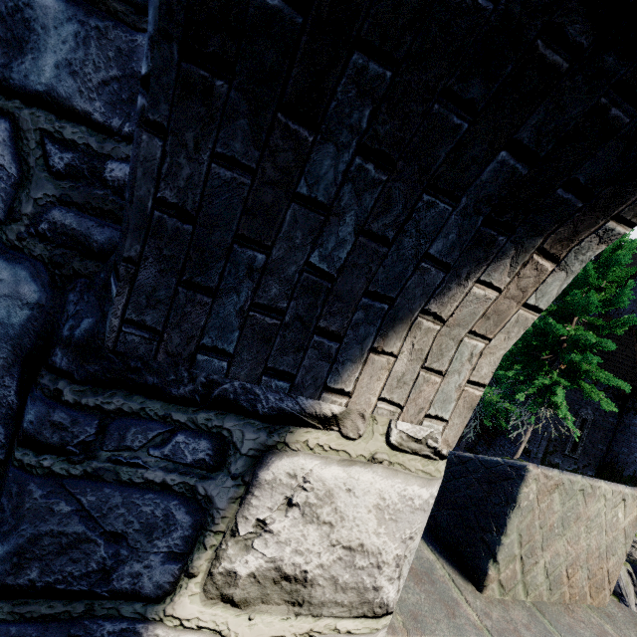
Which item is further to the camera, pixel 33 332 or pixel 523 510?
pixel 523 510

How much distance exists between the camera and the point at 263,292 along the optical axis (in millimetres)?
939

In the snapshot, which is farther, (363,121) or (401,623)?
(401,623)

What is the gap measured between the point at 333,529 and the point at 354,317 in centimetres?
78

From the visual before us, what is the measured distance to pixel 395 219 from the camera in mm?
876

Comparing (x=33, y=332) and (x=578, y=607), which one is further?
(x=578, y=607)

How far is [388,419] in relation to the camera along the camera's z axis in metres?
1.15

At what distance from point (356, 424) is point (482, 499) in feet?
6.61

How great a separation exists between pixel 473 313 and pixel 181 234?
93 centimetres

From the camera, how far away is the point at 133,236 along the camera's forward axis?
2.73ft

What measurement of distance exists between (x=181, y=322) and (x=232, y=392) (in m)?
0.26

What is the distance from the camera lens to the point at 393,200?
85 centimetres

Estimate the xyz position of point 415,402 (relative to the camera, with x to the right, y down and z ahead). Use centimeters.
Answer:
(35, 30, 115)

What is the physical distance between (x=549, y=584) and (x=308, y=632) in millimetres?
2307

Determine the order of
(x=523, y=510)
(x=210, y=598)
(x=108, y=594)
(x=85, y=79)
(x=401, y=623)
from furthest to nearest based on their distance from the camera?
(x=523, y=510), (x=401, y=623), (x=210, y=598), (x=108, y=594), (x=85, y=79)

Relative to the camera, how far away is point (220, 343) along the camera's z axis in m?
0.95

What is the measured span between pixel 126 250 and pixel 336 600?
4.61ft

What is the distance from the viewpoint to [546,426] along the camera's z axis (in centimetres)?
1731

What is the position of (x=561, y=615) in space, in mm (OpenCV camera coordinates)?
(1767, 2157, 2312)

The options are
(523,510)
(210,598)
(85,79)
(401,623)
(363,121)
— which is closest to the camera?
(363,121)

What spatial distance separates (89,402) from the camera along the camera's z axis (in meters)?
0.89

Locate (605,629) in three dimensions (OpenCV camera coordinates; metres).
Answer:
(2.09, 2.27, 2.32)

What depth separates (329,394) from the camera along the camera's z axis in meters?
1.07
